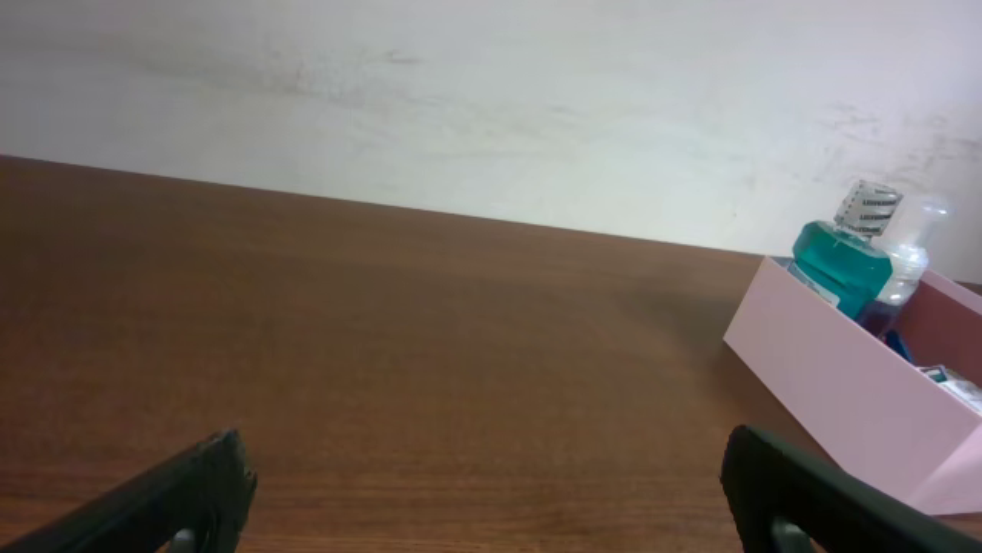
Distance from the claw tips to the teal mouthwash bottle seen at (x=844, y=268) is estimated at 39 centimetres.
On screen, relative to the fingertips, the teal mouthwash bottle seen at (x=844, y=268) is higher.
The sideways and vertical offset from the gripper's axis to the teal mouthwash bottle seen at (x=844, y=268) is 27 centimetres to the right and 9 centimetres down.
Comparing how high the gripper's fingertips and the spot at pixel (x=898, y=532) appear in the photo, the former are higher.
